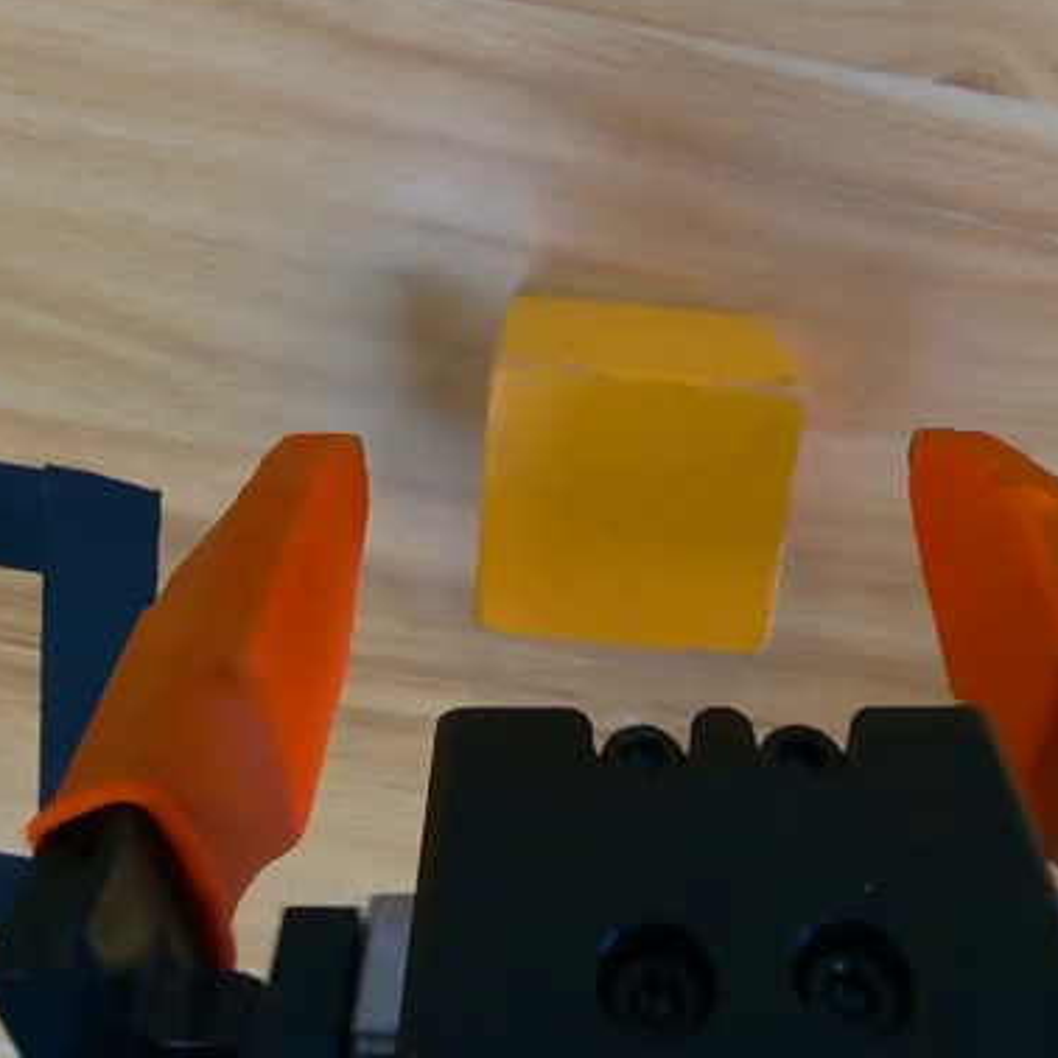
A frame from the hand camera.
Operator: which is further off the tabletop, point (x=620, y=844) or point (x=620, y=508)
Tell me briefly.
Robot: The one that's higher is point (x=620, y=844).
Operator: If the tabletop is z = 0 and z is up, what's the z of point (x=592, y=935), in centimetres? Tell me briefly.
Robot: Relative to the tabletop, the height of point (x=592, y=935) is 11.8 centimetres.
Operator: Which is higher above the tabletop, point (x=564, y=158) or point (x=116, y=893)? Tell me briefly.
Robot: Of point (x=564, y=158) and point (x=116, y=893), point (x=116, y=893) is higher.
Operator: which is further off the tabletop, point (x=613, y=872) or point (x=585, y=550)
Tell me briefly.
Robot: The one that's higher is point (x=613, y=872).
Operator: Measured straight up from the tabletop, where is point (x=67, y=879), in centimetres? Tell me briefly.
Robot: Relative to the tabletop, the height of point (x=67, y=879) is 10.6 centimetres.
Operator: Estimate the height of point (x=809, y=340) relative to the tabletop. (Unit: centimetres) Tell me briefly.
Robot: Measured up from the tabletop, point (x=809, y=340) is at 0.0 centimetres.
